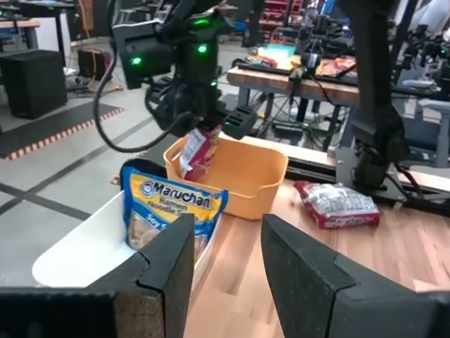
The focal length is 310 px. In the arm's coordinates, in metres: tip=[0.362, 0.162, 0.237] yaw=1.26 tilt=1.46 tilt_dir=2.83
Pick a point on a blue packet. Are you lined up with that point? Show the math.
Blue packet: pixel (169, 204)
Going straight down, the gripper lands: below the image
Error right in the image ≈ -0.048 m
Error up in the image ≈ 0.248 m
Image right, in the arm's axes = (cos(yaw), sin(yaw)) = (cos(1.26), sin(1.26)) = (0.306, 0.952)
Image up, in the arm's axes = (-sin(yaw), cos(yaw)) = (-0.952, 0.306)
Move = error right · image right + error up · image up = -0.048 · (0.306, 0.952) + 0.248 · (-0.952, 0.306) = (-0.251, 0.030) m
Goal = tip + move = (0.362, 0.162) + (-0.251, 0.030) = (0.111, 0.192) m
Distance to move = √((-0.251)² + 0.030²) = 0.253 m
Lined up (within 0.02 m)? 0.253 ≥ 0.02, so no
